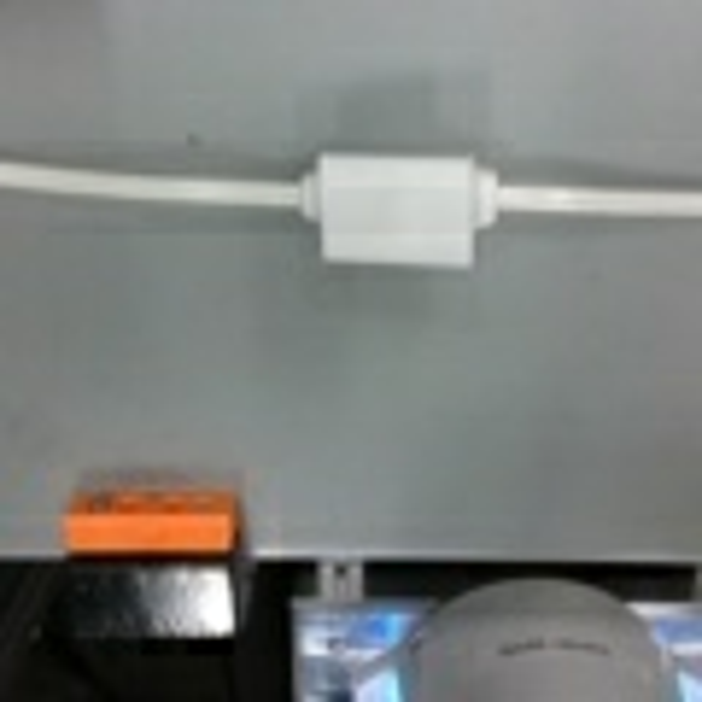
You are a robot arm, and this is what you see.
Query: Please report the distance between the lens and the spot at pixel <558, 73>. Give it in cm.
Result: Approximately 26.2 cm.
Query: distance camera the spot at pixel <207, 418>
Give it in cm.
Result: I'd say 30.6 cm.
Query: distance from camera to the spot at pixel <418, 348>? Give it in cm.
Result: Its depth is about 29.4 cm.
Query: From the spot at pixel <564, 184>, how far is the spot at pixel <207, 418>? Give it in cm.
Result: Close to 14.1 cm.
Query: What depth would a depth sensor at the camera report for the spot at pixel <605, 38>? Give it in cm.
Result: Depth: 25.9 cm.
Query: What is the direct line distance between the spot at pixel <658, 359> and the spot at pixel <394, 365>? Give it in cm.
Result: Roughly 8.7 cm.
Query: From the camera's point of view, is the spot at pixel <658, 359> more than 10 cm away?
Result: yes
